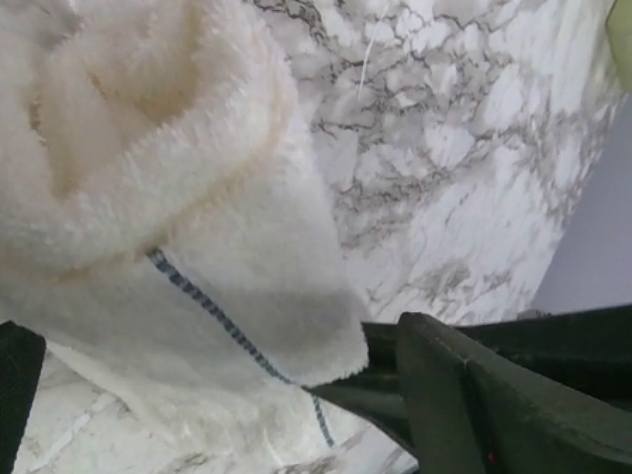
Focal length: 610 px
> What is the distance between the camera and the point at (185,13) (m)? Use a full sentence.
The z-distance from the camera to the point at (185,13) is 0.109 metres.
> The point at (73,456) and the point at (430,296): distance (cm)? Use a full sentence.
The point at (73,456) and the point at (430,296) sit about 29.9 centimetres from each other.
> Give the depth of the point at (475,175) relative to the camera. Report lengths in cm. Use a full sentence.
The point at (475,175) lies at roughly 42.9 centimetres from the camera.
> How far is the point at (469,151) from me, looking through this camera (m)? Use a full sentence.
The camera sees the point at (469,151) at a depth of 0.405 metres.
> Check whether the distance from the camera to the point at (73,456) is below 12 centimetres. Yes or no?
no
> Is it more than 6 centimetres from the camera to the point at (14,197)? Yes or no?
yes
